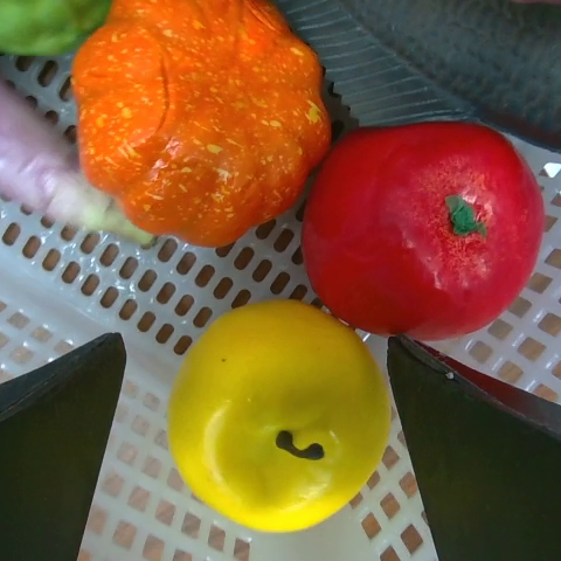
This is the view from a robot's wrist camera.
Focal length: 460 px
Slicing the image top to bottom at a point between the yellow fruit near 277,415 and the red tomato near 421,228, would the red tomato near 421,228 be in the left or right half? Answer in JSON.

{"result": "right"}

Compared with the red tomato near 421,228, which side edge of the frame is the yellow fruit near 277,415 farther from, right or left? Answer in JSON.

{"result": "right"}

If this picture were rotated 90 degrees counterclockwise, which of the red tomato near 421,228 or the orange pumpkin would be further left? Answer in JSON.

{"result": "the orange pumpkin"}

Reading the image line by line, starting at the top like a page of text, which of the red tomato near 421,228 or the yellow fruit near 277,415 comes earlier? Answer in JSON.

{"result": "the red tomato"}

